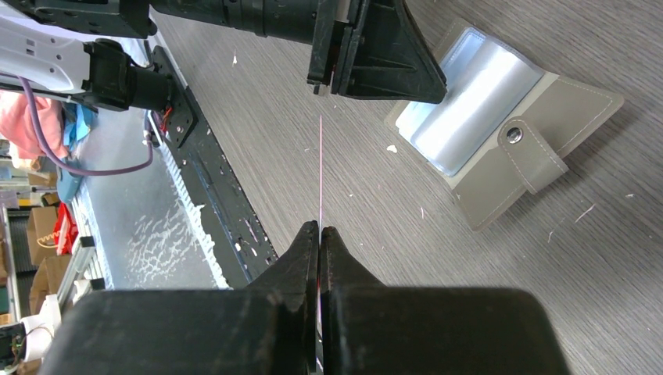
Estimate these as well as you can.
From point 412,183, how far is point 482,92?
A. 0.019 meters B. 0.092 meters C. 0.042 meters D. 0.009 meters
B
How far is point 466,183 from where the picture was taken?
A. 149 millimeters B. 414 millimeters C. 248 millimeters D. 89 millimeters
C
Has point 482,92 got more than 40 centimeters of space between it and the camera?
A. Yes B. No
B
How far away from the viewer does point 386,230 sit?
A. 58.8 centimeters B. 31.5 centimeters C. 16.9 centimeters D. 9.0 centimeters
B
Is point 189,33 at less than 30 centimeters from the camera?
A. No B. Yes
A
